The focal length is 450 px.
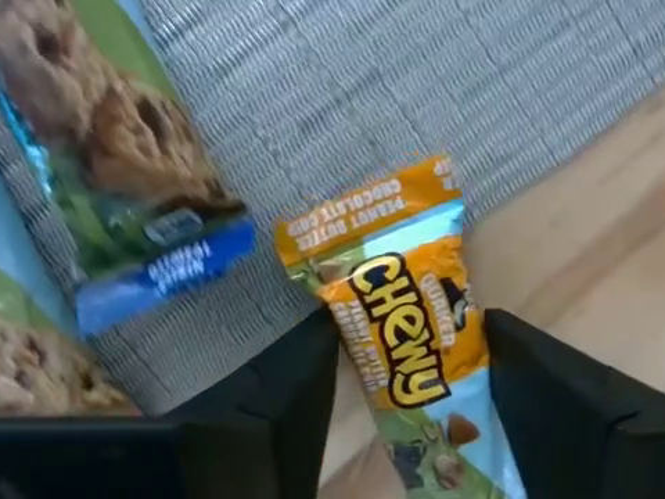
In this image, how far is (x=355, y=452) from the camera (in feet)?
0.382

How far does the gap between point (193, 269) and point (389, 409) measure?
0.173ft

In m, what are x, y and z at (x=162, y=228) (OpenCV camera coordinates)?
(-0.036, -0.005, 0.101)

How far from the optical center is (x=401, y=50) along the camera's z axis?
103 millimetres

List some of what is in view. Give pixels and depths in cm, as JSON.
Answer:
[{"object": "mat", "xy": [486, 96], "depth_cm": 10.4}, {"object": "orange-wrapped bar", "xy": [395, 326], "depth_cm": 9.1}]

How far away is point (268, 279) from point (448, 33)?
72mm

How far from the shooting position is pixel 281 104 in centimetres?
10.5

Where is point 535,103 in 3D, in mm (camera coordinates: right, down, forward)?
(49, -35, 104)

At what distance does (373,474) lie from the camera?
117 millimetres

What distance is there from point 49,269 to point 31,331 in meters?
0.014

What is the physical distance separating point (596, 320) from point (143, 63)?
0.402 ft

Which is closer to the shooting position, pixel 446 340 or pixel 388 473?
pixel 446 340

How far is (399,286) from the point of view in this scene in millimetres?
90

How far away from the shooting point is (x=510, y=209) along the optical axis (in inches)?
4.23

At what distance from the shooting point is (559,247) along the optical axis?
0.108 m

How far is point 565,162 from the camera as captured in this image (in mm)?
106
